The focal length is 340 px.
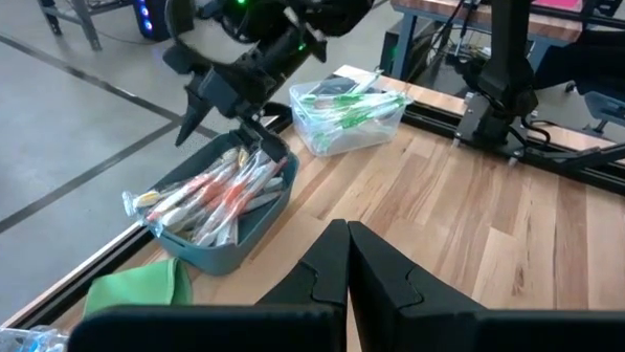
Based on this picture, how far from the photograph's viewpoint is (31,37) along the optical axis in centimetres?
333.9

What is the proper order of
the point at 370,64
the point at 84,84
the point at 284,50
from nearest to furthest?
the point at 284,50
the point at 84,84
the point at 370,64

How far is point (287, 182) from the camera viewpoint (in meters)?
0.53

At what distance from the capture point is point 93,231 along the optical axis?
63.02 inches

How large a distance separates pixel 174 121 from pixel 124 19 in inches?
87.46

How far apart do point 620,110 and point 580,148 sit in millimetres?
1161

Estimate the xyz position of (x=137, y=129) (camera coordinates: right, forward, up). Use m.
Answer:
(-1.174, 2.285, 0.312)

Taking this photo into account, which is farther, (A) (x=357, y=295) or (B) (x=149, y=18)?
(B) (x=149, y=18)

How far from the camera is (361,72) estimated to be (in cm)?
92.3

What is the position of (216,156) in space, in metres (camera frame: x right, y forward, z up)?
(-0.152, 0.537, 0.030)

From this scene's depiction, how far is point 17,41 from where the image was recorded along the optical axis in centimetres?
325.8

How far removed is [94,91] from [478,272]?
300.1cm

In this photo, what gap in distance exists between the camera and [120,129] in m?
2.27

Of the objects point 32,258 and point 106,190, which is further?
point 106,190

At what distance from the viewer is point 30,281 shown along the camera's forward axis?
137.8 centimetres

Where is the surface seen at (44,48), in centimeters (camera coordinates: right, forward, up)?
(-249.3, 316.8, 118.3)

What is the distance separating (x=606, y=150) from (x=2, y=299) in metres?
1.94

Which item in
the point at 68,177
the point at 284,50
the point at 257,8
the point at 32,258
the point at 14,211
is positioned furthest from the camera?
the point at 68,177

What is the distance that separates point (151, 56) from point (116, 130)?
1240 mm

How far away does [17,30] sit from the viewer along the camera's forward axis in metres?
3.43

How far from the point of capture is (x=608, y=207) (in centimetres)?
57.8

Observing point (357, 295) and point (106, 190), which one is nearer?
point (357, 295)

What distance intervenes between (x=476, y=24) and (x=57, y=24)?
3.94 m
